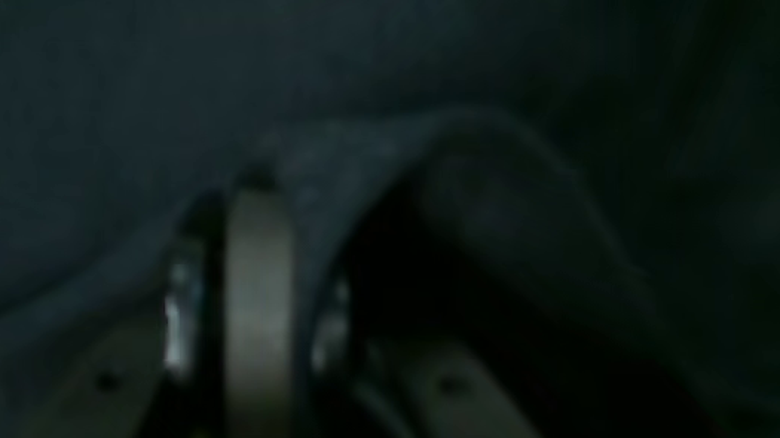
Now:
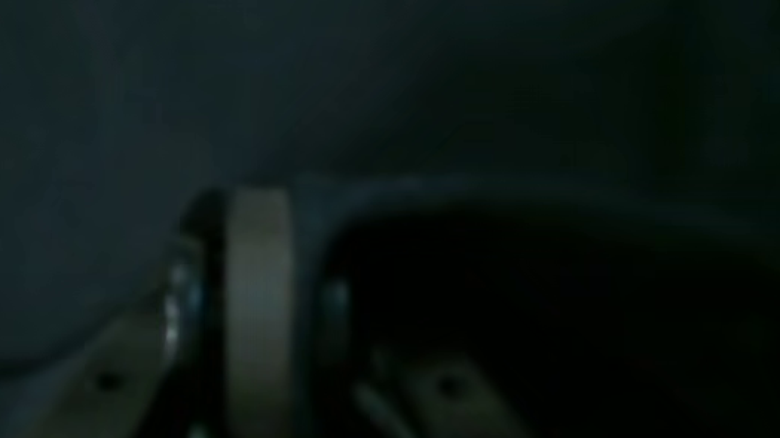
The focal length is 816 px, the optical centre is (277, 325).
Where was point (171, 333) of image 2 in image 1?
on the gripper
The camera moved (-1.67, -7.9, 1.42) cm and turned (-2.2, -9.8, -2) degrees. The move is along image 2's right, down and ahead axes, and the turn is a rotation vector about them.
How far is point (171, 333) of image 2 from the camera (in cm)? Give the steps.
Match in image 1: it moves with the camera, so can't triangulate
Estimated depth ≈ 9.2 cm
